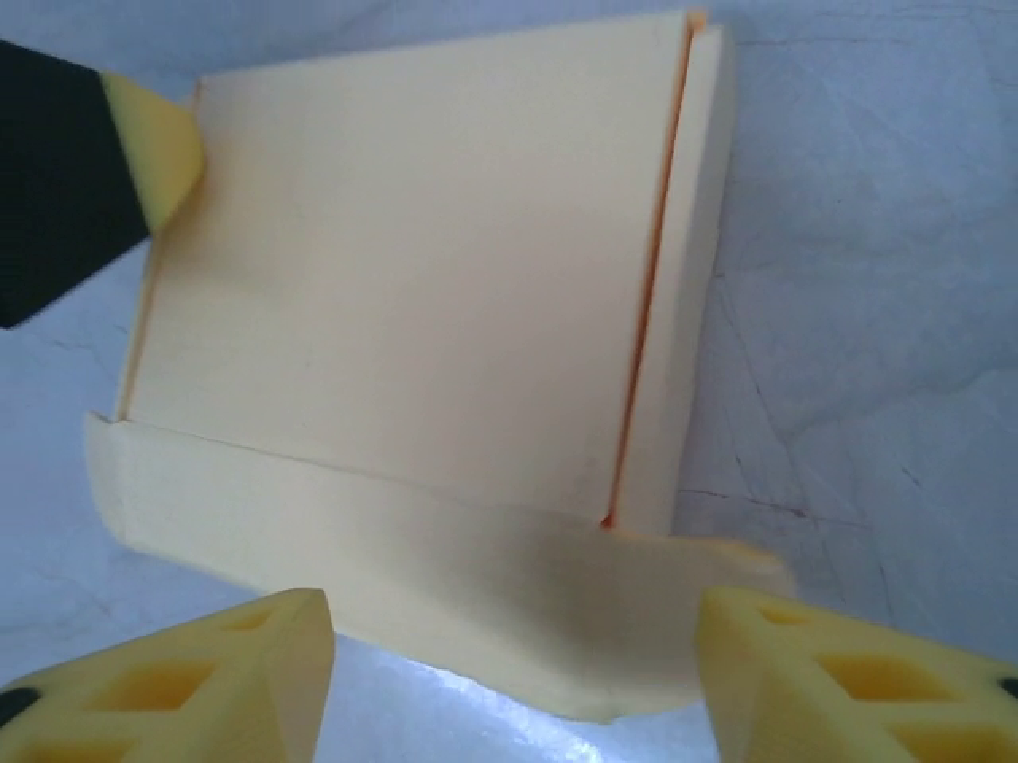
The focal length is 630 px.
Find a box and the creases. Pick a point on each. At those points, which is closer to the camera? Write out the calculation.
Box: at (431, 271), depth ~ 13.6 cm
Creases: at (644, 318), depth ~ 11.5 cm
Comparison: 11.5 < 13.6
Answer: creases
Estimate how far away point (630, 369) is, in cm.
11.5
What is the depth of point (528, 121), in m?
0.131
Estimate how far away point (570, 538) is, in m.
0.115
